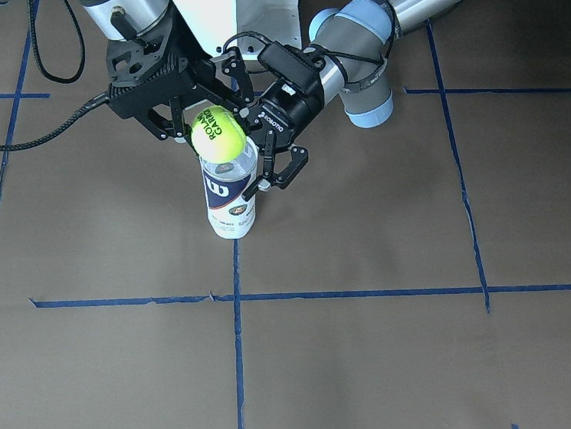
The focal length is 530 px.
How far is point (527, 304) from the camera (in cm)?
85.0
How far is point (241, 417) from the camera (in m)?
0.762
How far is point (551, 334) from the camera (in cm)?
83.2
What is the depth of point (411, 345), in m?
0.813
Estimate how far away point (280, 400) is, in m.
0.774
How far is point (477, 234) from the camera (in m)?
0.894
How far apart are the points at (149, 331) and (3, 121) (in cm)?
47.9
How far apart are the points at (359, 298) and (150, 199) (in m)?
0.384
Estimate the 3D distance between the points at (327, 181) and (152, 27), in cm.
48.3
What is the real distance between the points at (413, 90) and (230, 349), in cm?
60.1
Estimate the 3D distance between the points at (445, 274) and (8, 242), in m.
0.712
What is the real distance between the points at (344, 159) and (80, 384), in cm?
57.0
